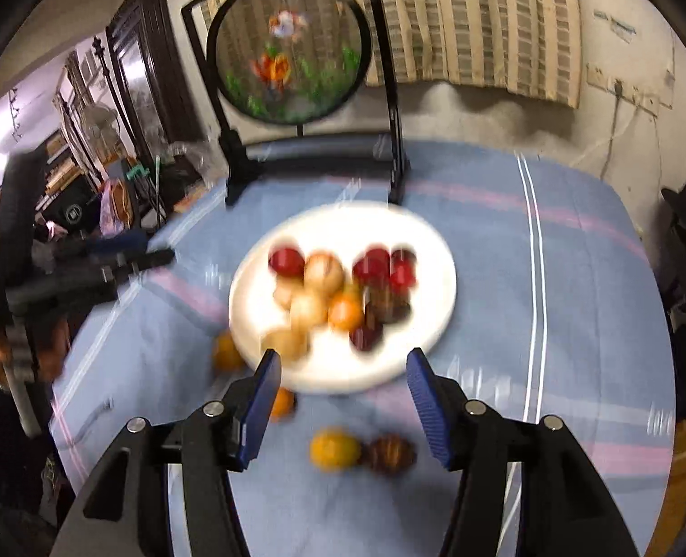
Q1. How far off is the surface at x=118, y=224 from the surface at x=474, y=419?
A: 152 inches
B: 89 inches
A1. B

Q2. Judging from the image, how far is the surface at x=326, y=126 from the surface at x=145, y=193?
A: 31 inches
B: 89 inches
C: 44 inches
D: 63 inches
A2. D

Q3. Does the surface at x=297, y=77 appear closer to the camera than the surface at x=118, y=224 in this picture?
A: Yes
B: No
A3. A

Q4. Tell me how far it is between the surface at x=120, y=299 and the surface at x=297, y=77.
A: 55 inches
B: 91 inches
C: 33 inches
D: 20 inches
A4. D

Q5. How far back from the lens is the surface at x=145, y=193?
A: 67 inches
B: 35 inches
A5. A

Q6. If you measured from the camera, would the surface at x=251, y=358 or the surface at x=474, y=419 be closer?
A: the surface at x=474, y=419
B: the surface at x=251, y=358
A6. A

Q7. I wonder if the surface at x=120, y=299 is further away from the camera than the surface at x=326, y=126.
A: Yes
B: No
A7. B

